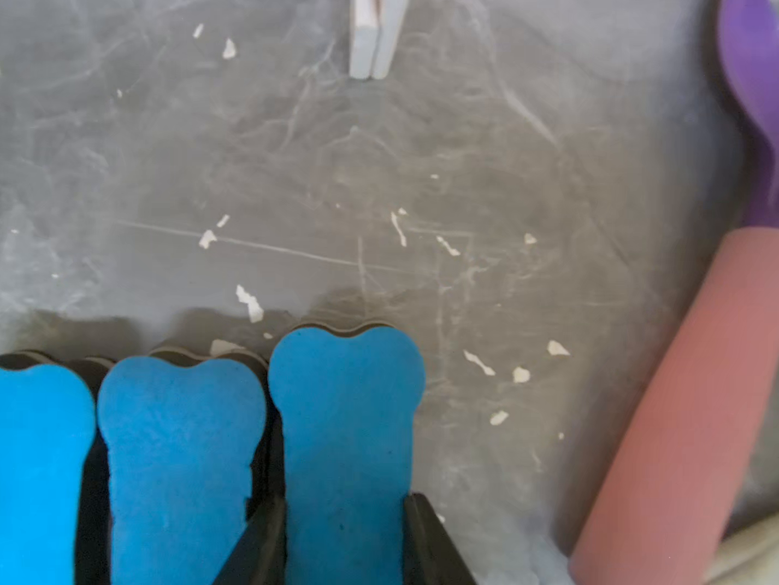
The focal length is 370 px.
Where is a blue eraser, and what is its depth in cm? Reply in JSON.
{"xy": [345, 428], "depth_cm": 8.7}
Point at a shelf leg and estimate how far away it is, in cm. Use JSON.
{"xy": [373, 24], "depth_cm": 8.8}
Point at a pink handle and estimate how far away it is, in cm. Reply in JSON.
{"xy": [687, 428], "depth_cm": 9.5}
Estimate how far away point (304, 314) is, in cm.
10.7
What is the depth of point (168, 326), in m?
0.106
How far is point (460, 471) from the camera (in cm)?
11.1
